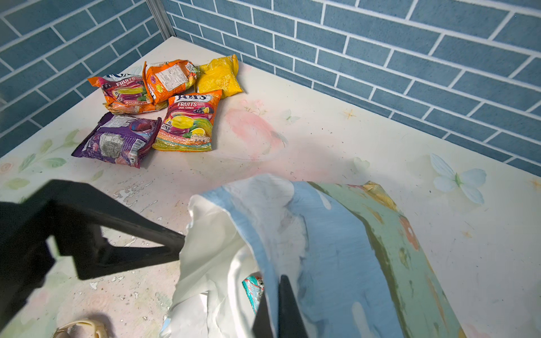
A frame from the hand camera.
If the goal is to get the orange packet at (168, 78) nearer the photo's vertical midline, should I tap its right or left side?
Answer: Left
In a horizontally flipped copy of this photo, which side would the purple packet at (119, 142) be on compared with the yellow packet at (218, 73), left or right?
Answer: Right
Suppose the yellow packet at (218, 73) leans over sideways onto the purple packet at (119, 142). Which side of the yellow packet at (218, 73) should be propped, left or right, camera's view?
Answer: Left
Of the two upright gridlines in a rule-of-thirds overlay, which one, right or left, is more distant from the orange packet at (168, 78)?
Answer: Right
